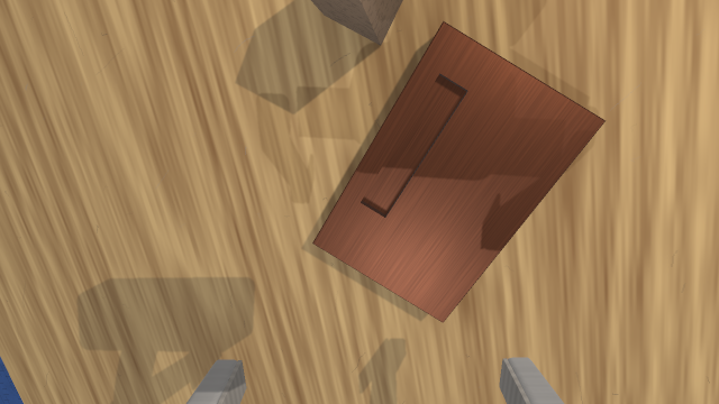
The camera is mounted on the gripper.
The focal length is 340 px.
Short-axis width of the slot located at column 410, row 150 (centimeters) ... 1.4 cm
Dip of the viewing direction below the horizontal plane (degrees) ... 73°
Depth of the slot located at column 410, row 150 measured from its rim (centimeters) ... 0.5 cm
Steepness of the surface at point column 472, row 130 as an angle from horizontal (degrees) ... 0°
